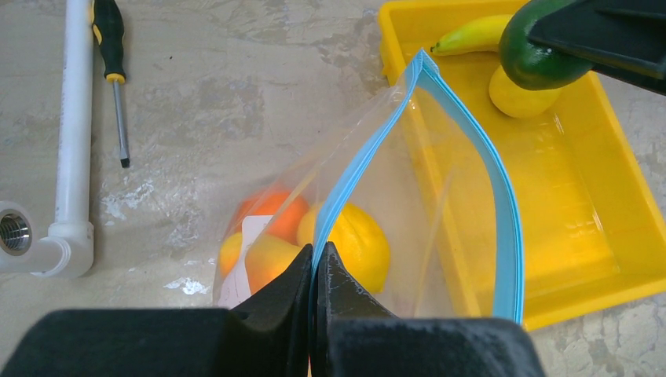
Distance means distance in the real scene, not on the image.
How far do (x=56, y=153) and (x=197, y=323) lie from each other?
1.386ft

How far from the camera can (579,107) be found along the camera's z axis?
0.41 meters

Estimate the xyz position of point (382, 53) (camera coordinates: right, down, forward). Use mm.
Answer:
(54, -169, 412)

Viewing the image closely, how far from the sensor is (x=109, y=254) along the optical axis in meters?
0.33

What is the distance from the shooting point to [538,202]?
1.342ft

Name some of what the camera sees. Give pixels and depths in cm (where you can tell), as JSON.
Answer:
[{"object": "clear zip-top bag", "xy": [408, 196]}, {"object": "white pipe", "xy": [71, 117], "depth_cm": 33.2}, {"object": "screwdriver", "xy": [114, 71], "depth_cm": 36.3}]

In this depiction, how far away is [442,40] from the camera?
0.40 meters

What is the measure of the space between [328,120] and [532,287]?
30.3 centimetres

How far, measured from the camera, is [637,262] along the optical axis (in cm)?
37.7

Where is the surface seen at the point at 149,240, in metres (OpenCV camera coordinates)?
(-0.190, 0.050, 0.337)

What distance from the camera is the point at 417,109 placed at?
0.35 metres

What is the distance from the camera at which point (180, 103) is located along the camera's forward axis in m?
0.38

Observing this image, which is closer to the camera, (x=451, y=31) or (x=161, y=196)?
(x=161, y=196)

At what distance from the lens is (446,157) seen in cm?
40.8

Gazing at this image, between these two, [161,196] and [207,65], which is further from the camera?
[207,65]

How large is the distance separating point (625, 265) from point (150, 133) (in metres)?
0.56

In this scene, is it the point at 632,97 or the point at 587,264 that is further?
the point at 632,97

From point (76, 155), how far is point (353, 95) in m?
0.30
